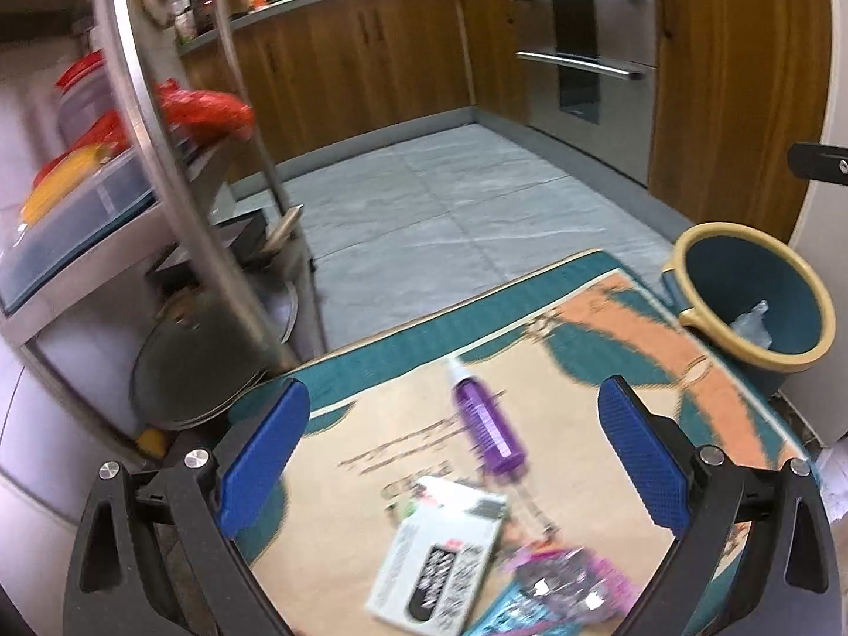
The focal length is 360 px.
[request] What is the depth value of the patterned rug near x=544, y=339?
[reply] 0.365m
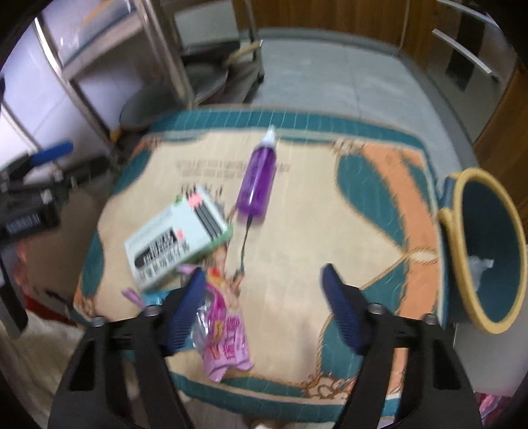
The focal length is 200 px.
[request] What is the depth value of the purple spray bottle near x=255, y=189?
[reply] 0.216m
